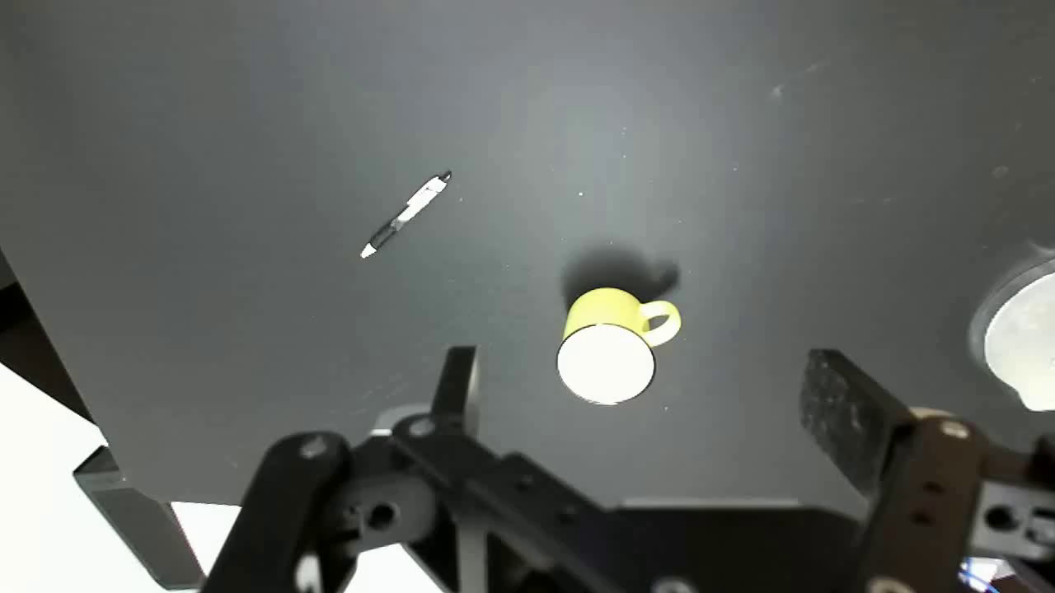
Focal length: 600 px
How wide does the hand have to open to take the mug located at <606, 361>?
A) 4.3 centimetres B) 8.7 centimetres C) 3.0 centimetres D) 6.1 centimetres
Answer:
B
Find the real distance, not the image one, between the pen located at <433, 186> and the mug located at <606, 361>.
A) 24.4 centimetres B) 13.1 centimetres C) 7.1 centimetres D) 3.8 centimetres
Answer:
A
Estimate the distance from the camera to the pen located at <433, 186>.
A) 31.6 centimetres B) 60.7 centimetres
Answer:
B
